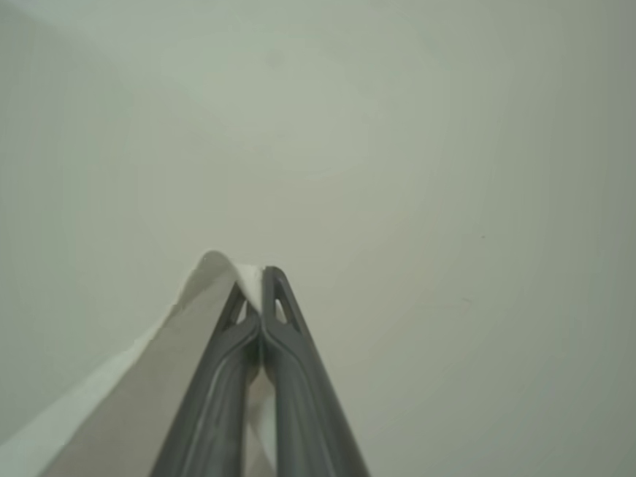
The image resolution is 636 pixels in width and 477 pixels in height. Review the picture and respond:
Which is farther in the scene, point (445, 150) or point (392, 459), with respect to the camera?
point (445, 150)

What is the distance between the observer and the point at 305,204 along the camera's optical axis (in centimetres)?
54.5

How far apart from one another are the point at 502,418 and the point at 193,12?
0.789m

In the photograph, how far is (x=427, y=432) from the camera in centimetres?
53.0

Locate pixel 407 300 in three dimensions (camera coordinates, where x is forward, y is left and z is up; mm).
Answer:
(562, -133, -94)

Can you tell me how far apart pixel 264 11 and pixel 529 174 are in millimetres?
492

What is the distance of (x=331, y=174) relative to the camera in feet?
1.851

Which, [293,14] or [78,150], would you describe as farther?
[293,14]

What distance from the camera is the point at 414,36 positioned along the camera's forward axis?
1.951 ft

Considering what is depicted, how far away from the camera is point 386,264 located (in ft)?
1.811

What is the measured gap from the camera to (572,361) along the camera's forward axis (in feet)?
1.741

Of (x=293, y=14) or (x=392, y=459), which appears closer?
(x=392, y=459)

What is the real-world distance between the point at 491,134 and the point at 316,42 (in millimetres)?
311

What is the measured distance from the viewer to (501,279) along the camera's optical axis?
564mm

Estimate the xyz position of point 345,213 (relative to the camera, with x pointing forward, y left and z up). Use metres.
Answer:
(0.549, -0.039, 0.037)

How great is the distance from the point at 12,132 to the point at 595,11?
977 mm

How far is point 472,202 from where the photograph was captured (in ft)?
1.866

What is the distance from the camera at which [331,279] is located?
54.3 centimetres

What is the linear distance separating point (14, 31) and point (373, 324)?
790mm

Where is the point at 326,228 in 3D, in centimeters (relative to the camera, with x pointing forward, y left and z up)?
(54.1, -1.1, 1.5)

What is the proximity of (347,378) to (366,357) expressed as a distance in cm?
4.4
